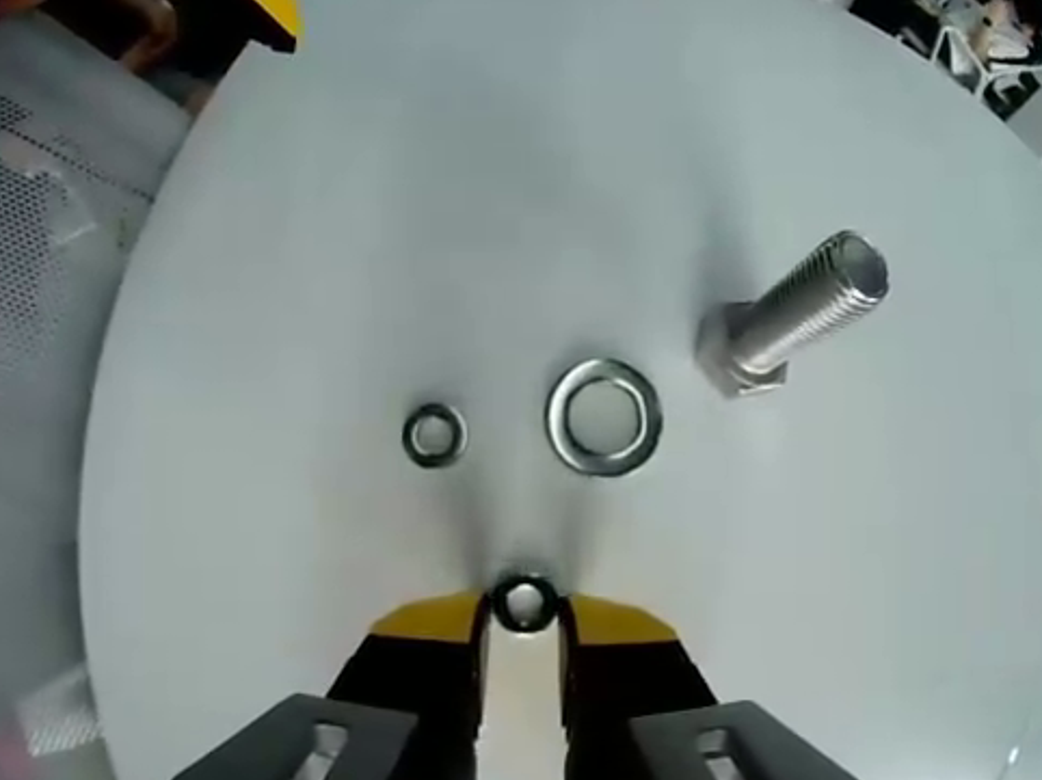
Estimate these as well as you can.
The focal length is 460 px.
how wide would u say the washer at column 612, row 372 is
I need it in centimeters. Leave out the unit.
3.5
